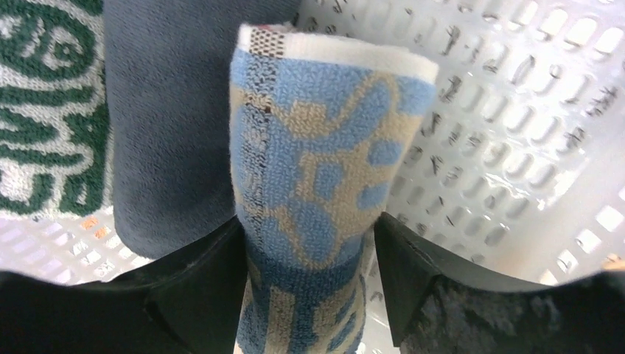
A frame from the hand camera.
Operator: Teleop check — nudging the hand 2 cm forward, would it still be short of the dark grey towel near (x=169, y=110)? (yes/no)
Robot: No.
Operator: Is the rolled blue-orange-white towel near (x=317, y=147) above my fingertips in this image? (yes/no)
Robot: Yes.
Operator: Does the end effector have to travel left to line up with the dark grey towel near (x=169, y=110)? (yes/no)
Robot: Yes.
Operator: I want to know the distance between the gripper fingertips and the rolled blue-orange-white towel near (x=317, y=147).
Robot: ~6.5 cm.
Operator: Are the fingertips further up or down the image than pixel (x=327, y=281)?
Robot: Up.
